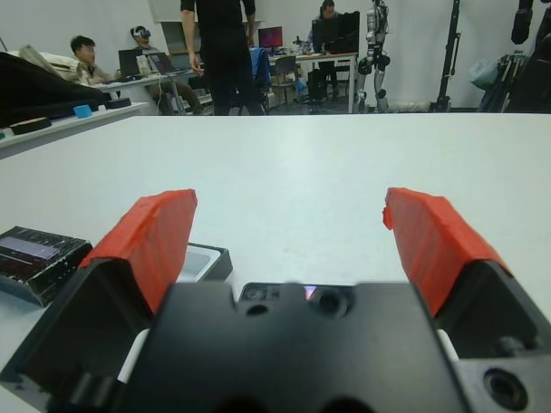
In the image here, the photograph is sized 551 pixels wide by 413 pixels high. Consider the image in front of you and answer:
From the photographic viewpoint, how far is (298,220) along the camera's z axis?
273 mm

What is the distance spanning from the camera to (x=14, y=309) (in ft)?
0.660

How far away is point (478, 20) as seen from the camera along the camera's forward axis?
8.100 feet

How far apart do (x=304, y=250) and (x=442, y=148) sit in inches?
13.63

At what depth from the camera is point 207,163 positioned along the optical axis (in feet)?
1.532

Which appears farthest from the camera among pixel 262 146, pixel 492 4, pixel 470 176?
pixel 492 4

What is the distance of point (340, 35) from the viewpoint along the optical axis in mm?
2906

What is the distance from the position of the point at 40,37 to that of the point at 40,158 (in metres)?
3.197

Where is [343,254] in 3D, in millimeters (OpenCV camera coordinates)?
(56, 40, 218)

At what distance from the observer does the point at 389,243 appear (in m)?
0.227

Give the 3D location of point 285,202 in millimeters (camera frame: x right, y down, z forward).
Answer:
(12, -5, 313)

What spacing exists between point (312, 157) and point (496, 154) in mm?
274

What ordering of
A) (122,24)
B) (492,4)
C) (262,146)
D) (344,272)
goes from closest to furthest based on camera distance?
(344,272) → (262,146) → (492,4) → (122,24)

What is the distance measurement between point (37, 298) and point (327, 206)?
258 mm

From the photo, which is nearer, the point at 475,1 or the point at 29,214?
the point at 29,214

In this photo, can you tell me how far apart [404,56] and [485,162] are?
10.635ft

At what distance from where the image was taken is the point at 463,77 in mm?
2687

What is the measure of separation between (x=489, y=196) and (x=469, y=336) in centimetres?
28.1

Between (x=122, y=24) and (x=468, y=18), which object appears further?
(x=122, y=24)

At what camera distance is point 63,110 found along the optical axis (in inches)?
44.58

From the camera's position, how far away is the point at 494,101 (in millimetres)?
2220

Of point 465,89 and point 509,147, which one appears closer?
point 509,147

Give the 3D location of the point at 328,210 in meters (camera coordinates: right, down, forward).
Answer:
(0.057, 0.004, 0.286)
